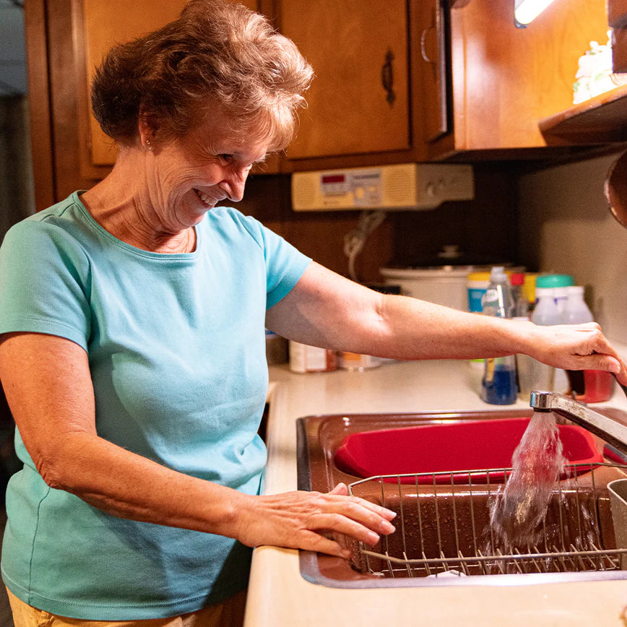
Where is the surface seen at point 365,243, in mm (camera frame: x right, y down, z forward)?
(176, -237, 2422)

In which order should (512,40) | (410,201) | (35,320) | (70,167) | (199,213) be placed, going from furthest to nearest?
(70,167) > (410,201) > (512,40) > (199,213) > (35,320)

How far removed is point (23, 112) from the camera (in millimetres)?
5680

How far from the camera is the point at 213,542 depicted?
965mm

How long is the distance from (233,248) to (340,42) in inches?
45.1

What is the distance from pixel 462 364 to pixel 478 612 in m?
1.35

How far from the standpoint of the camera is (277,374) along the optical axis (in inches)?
75.4

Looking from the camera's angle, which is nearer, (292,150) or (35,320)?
(35,320)

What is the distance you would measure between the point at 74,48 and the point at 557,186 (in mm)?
1497

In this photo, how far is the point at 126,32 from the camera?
215 cm

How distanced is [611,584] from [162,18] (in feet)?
6.52

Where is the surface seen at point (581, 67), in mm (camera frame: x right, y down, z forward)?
(481, -441, 1289)

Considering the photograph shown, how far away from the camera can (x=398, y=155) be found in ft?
6.66

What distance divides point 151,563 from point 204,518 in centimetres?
23

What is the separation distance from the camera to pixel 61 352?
82 centimetres

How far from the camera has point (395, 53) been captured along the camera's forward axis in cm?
198

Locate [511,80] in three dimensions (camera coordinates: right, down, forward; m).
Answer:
(0.40, -0.47, 1.46)

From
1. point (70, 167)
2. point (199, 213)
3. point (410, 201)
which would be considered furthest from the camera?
point (70, 167)

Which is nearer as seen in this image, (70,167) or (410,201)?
(410,201)

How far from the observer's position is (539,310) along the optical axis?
58.6 inches

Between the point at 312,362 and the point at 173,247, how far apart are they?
0.92 meters

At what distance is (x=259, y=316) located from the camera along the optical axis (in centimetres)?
109

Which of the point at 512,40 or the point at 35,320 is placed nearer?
the point at 35,320
